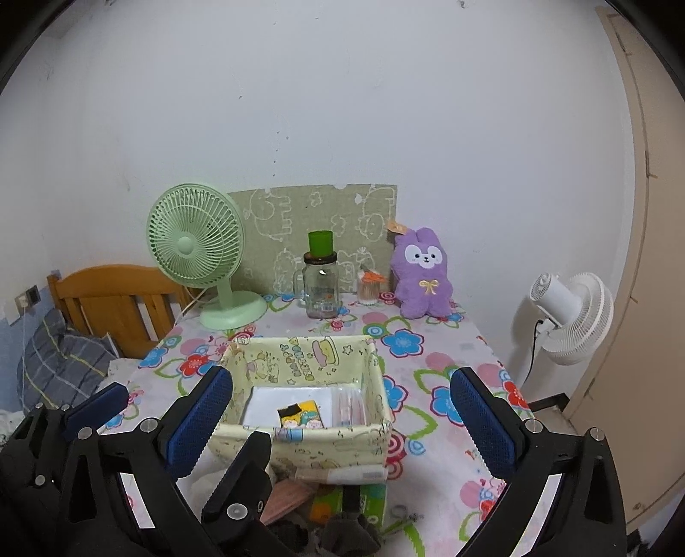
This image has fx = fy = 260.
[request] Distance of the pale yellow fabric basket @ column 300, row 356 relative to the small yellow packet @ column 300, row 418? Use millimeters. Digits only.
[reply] 86
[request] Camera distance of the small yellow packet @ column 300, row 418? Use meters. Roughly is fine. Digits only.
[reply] 0.30
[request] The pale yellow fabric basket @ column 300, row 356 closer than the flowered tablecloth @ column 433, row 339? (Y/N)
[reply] Y
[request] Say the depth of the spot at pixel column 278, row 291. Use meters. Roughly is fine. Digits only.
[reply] 0.71
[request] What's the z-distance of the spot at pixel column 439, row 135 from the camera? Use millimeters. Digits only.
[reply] 533
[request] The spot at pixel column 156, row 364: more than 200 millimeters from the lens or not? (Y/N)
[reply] Y
